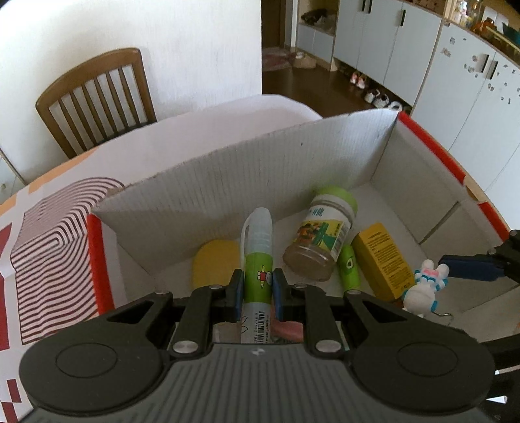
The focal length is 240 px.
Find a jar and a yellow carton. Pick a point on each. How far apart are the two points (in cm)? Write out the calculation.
Jar: at (315, 250), depth ≈ 18.7 cm
Yellow carton: at (387, 272), depth ≈ 18.7 cm
Offset across the image ≈ 7.2 cm
Depth offset = 18.7 - 18.7 = 0.0 cm
Straight-line distance = √(offset across the image² + depth offset²) = √(7.2² + 0.0²) = 7.2 cm
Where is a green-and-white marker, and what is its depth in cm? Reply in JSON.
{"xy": [257, 240], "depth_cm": 16.8}
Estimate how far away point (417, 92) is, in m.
1.347
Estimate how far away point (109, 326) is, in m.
0.062
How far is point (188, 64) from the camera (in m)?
0.856
